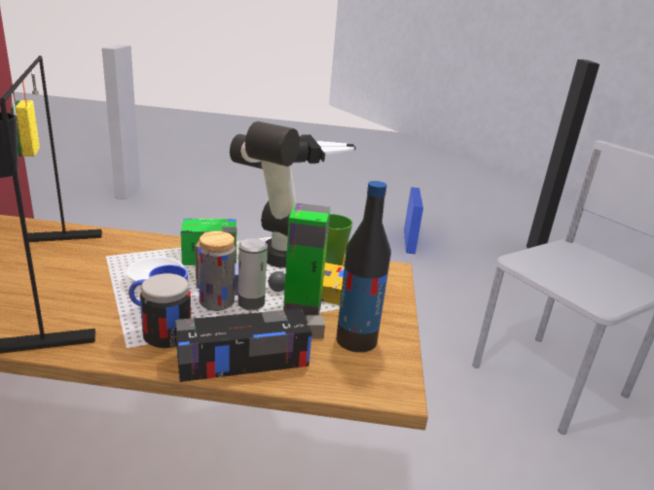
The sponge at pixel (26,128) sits 906mm from the camera.
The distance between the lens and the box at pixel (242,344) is 845mm.
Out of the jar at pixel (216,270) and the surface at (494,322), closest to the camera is the jar at pixel (216,270).
